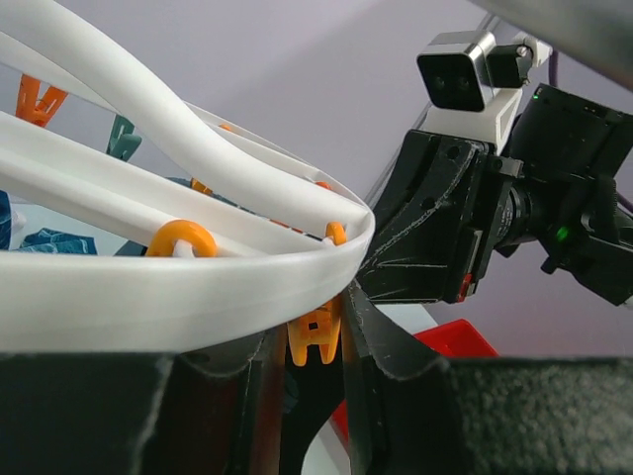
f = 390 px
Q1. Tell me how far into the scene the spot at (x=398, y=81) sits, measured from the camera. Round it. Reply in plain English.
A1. It's 88 cm away.

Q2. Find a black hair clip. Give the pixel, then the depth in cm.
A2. I can't find the black hair clip in this picture.

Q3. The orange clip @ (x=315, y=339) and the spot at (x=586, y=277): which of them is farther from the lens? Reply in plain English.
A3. The spot at (x=586, y=277) lies farther out.

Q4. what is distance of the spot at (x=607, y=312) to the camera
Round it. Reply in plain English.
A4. The depth is 74 cm.

